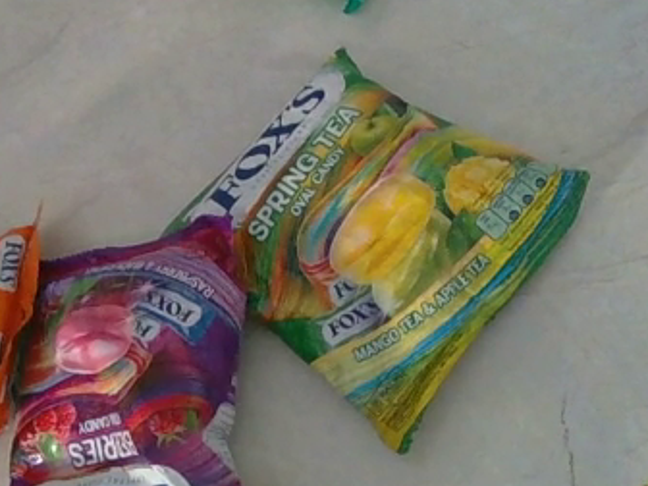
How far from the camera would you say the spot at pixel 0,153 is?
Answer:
I'd estimate 44 centimeters.
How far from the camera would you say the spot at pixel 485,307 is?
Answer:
I'd estimate 31 centimeters.
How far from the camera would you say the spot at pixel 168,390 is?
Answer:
I'd estimate 29 centimeters.
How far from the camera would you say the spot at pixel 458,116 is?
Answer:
I'd estimate 37 centimeters.
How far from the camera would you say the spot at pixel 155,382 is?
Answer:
I'd estimate 29 centimeters.
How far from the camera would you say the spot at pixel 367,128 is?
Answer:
I'd estimate 33 centimeters.
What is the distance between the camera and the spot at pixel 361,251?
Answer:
About 32 centimeters from the camera.
